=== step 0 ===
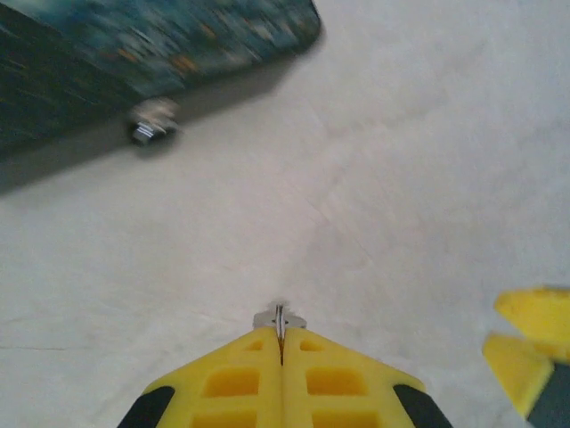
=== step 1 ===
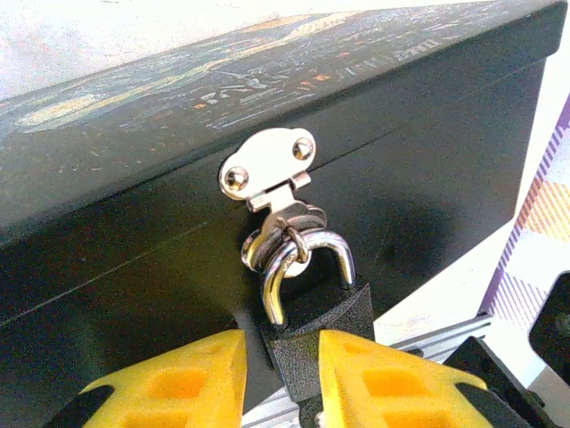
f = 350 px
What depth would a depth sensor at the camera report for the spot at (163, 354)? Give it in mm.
~75 mm

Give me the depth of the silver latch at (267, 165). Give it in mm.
~70 mm

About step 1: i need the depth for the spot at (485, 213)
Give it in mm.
~136 mm

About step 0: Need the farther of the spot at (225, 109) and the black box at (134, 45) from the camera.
the spot at (225, 109)

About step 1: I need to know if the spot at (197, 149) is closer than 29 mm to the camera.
no

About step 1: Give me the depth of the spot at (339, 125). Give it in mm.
~78 mm

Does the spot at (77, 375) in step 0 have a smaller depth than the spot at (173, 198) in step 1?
no

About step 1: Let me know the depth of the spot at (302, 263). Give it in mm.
~82 mm

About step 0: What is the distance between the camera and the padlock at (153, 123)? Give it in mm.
~212 mm

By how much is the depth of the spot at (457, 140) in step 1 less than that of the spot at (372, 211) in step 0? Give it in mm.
227 mm

